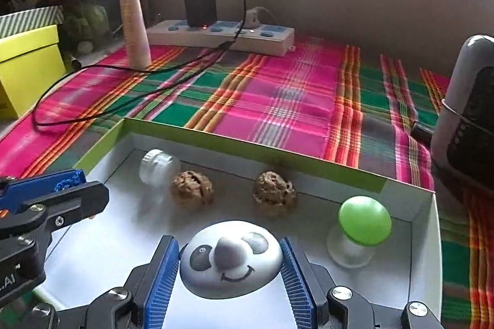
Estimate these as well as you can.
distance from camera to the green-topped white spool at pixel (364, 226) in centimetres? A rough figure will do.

13 centimeters.

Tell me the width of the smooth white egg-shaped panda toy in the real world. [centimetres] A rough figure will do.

4 centimeters.

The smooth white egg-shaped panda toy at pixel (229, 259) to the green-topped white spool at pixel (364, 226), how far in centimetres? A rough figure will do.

8 centimeters.

